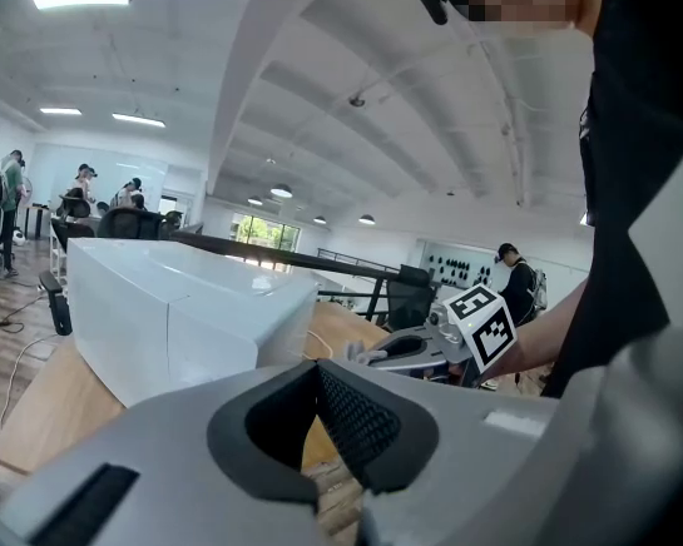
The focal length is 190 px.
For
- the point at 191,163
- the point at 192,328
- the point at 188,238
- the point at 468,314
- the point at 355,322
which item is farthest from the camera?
the point at 191,163

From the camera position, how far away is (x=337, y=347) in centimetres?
68.5

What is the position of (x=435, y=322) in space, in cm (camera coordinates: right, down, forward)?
(12.9, 6.8, 24.8)

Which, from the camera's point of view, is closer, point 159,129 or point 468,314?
point 468,314

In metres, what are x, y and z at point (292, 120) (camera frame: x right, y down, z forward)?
(-0.920, -3.129, 3.129)

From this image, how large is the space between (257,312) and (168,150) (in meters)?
5.651

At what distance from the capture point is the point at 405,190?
18.667 ft

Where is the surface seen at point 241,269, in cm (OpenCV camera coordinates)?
(-20.0, -0.5, 34.6)

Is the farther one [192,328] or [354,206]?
[354,206]

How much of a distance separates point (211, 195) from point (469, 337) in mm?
6906

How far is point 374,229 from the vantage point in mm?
6098

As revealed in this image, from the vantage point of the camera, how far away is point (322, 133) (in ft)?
11.511

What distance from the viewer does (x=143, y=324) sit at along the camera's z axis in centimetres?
13.1

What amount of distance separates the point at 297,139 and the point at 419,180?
333.0cm

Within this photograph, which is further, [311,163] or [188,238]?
[311,163]

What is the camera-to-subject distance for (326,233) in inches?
252.06

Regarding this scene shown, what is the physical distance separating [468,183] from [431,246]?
2.235 m

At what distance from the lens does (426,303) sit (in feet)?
5.866

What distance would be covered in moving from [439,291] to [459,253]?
3.841m

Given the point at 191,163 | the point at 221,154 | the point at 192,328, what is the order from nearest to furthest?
the point at 192,328, the point at 221,154, the point at 191,163

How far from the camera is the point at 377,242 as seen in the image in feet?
19.801

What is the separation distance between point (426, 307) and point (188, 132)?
6.049 m

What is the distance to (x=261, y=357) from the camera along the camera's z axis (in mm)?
138
